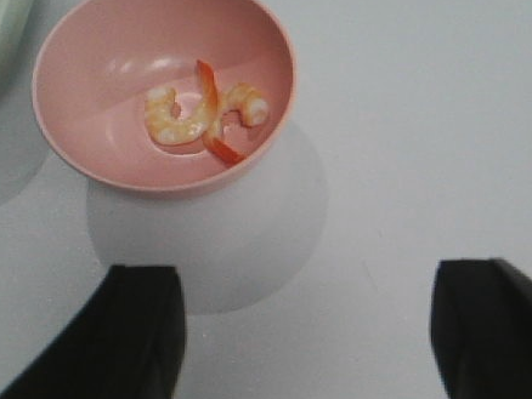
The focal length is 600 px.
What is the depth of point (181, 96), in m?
0.36
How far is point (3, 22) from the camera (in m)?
0.32
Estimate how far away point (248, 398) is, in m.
0.30
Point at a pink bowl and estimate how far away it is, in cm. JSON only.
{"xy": [139, 35], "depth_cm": 35.0}
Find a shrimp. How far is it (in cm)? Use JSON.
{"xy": [169, 130], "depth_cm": 34.3}
